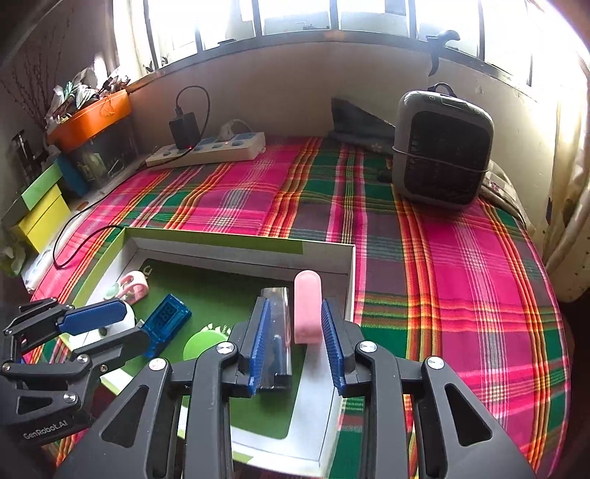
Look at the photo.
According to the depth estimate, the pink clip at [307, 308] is 13.8 centimeters from the camera.
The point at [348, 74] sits 30.1 centimeters from the camera.
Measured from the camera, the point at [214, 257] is 19.7 centimeters away.
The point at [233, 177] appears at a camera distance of 31.6 centimeters.
